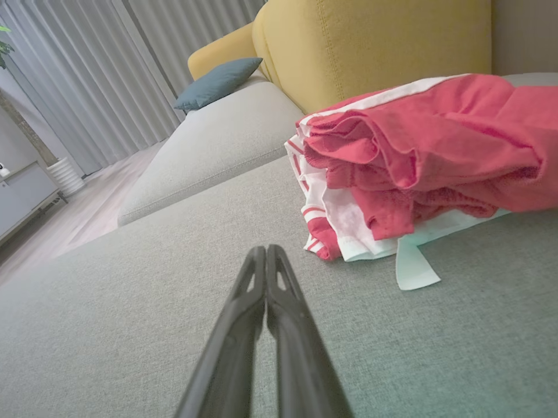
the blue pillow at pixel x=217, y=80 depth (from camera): 1663 millimetres
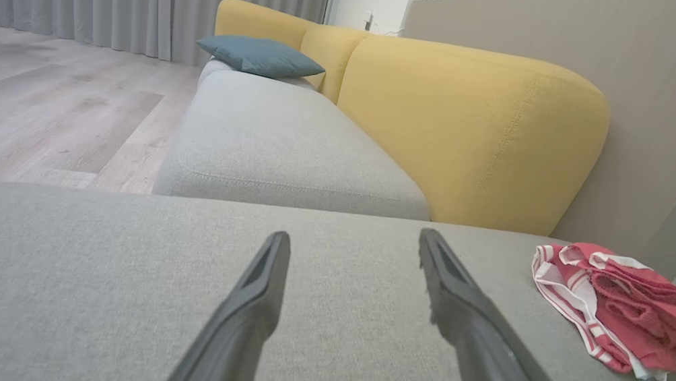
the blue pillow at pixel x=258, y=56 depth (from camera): 1593 millimetres
